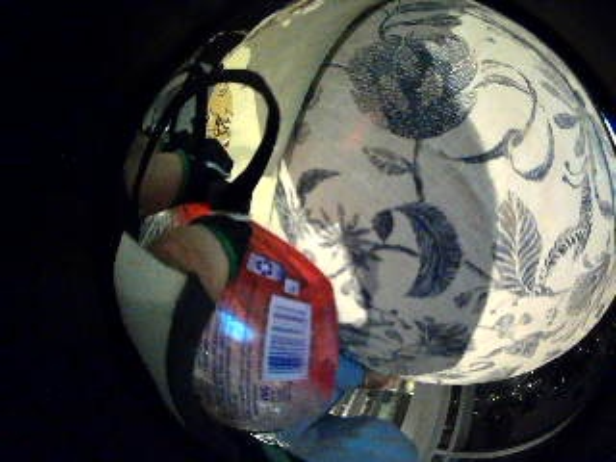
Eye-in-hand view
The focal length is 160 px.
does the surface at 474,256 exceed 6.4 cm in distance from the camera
yes
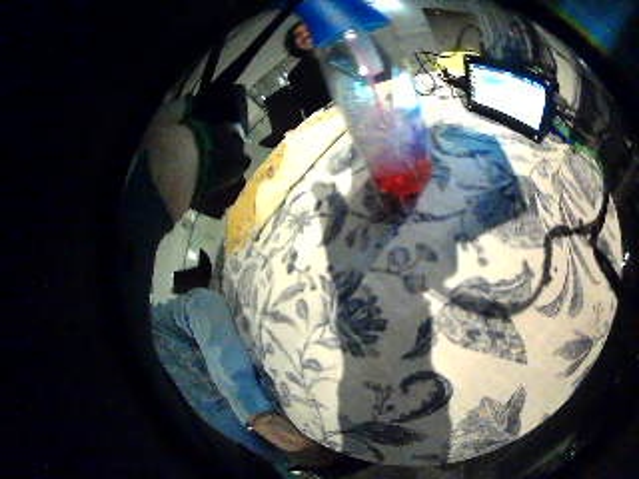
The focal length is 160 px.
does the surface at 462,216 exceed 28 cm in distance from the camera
no
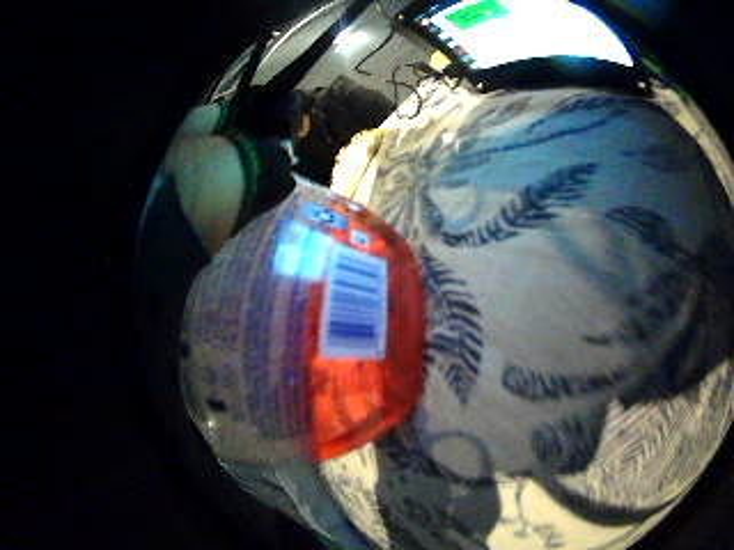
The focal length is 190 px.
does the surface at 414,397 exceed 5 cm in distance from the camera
yes
